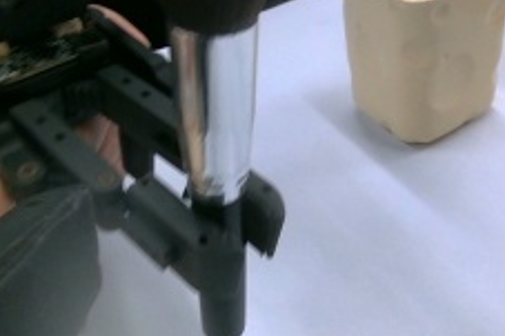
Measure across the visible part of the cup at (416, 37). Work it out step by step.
True size ~ 9.7 cm
Opposite edges: (345, 37), (503, 37)
Size in the image = 503 - 345 = 158 px
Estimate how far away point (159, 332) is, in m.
0.262
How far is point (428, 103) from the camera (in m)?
0.303
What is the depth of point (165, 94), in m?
0.185
